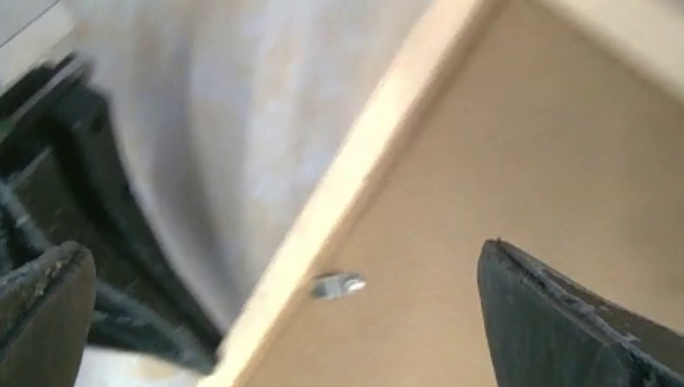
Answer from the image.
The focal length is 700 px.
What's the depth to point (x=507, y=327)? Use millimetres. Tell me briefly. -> Around 135 mm.
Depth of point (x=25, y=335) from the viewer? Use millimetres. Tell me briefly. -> Roughly 110 mm.
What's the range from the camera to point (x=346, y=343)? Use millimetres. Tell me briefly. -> Around 269 mm.
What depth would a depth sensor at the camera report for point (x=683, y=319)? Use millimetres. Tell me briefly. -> I'd estimate 195 mm.
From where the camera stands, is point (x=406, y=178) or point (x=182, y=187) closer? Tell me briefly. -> The nearer one is point (x=406, y=178).
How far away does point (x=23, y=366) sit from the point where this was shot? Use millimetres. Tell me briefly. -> That's 109 mm.
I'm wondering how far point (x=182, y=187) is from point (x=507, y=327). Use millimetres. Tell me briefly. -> ~213 mm
